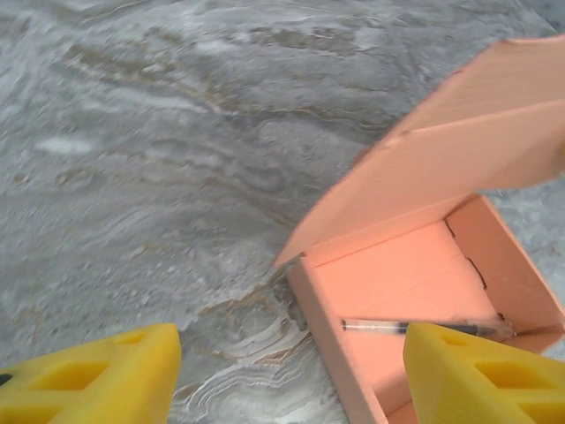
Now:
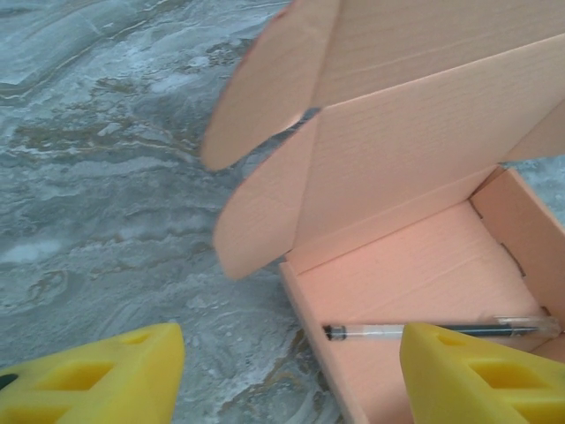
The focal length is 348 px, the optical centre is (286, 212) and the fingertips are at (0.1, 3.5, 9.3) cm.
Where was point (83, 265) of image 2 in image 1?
[108, 169]
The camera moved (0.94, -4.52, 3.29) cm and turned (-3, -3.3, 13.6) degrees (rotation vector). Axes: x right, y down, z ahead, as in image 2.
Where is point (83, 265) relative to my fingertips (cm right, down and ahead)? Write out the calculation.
Match in image 1: (108, 169)
Lens distortion: small
Without the rotation = (108, 169) rotated by (3, 3.3, -13.6) degrees = (125, 192)
Disparity in y = 192 - 265 = -73 px
Pixels from centre = 192 - 212 = -20 px
Depth = (focal length * move down - pixels from centre * move ahead) / disparity = (348 * (-4.52) - (-20) * 3.29) / (-73) = (-1572.96 - (-65.8)) / (-73) = -1507.16 / (-73) = 20.6 cm
Right of the camera: about -12.2 cm
Down from the camera: about 3.2 cm
Offset = (right, down, depth) - fingertips = (-12.2, 3.2, 20.6) - (0.1, 3.5, 9.3) = (-12.3, -0.3, 11.3) cm
Between the fingers? no
